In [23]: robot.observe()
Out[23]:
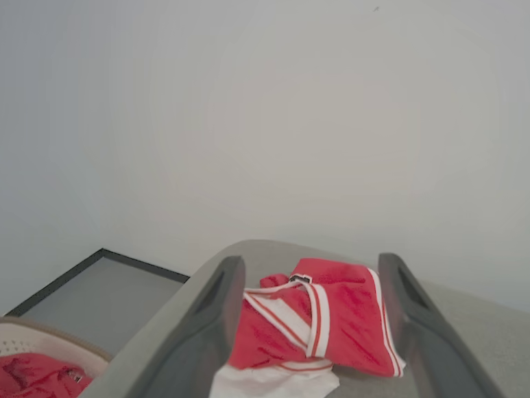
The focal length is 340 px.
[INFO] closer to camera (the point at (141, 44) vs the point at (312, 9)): The point at (312, 9).
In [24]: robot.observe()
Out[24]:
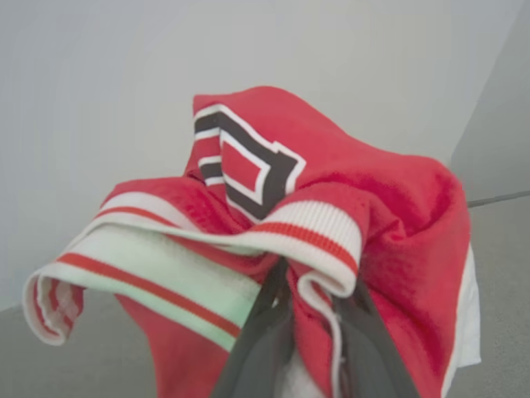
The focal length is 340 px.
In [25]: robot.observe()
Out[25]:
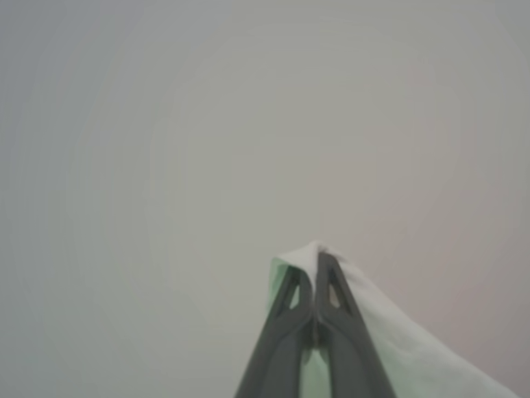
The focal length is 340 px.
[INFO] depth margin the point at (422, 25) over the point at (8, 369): 103 millimeters.
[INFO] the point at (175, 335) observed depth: 234 millimeters.
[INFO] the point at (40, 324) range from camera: 239 millimeters.
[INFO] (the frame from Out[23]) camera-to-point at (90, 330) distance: 822 millimeters.
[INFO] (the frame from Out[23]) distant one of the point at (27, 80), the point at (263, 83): The point at (27, 80).
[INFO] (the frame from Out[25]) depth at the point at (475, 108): 332 millimeters.
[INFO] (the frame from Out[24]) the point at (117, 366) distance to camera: 374 millimeters.
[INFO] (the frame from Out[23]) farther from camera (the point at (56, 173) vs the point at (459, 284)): The point at (56, 173).
